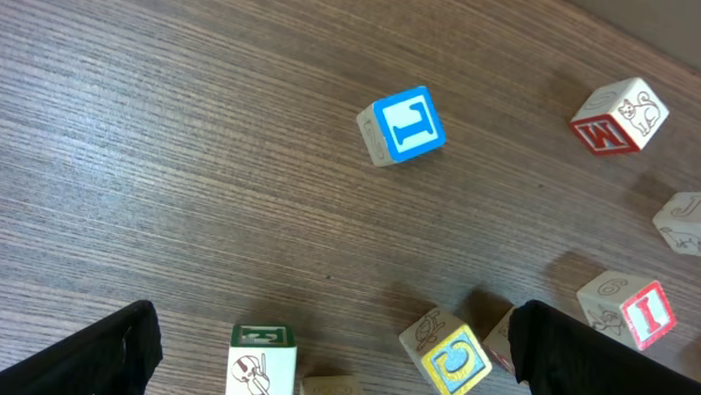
If the gripper needs to retreat from the cream cube located at column 681, row 221, does it go left or right from the camera's viewpoint?
Left

If a box is put right beside the blue-faced cube located at column 399, row 122 on its left-hand side in the picture, is it horizontally closer to the shell-and-W cube located at column 617, row 122 than the blue-faced cube located at column 399, row 122 is?
No

Facing the camera, which way do I nudge the cream cube located at column 681, row 221 so it gets nearer the blue-faced cube located at column 399, row 122, my right or left?
Right

To group a napkin with the shell-and-W cube located at column 617, row 122, which side of the photo, right or left, should it be placed on?
Right

